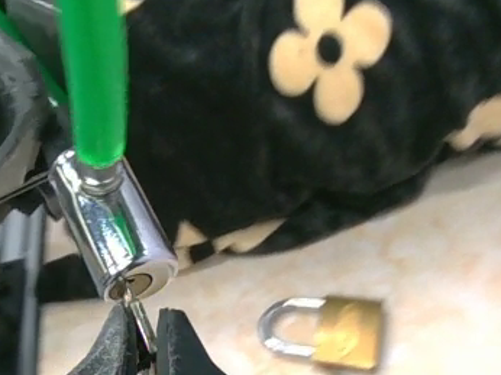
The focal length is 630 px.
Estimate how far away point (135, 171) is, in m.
0.549
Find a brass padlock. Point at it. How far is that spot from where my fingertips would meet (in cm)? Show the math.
Where the fingertips would meet: at (156, 321), depth ≈ 14.9 cm
Brass padlock: at (349, 335), depth ≈ 50.8 cm
Forward = object depth − fingertip depth = 50.8 − 14.9 = 35.9 cm
Right of the fingertips ≈ 14.7 cm
Down from the fingertips ≈ 6.1 cm
Straight-line distance = √(forward² + right² + down²) = √(35.9² + 14.7² + 6.1²) = 39.3 cm
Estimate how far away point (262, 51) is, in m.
0.517
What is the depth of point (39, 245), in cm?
69.4
